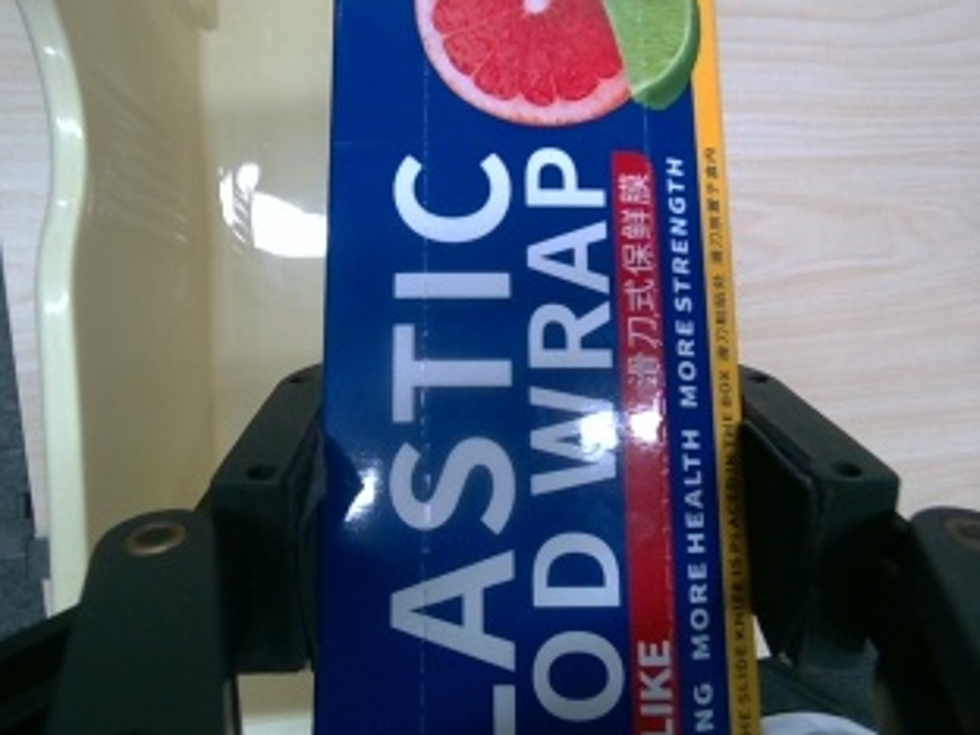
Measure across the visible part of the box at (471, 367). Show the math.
Real size ≈ 5.1 cm
Opposite edges: (328, 367), (733, 367)
Apparent size = 733 − 328 = 405 px
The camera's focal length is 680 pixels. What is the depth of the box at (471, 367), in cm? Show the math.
Depth = focal length × real size / apparent size = 680 × 5.1 / 405 = 8.6 cm
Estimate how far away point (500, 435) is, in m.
0.085
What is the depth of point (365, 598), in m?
0.081
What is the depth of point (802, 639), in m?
0.076
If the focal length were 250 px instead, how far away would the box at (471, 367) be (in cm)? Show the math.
Depth = focal length × real size / apparent size = 250 × 5.1 / 405 = 3.1 cm
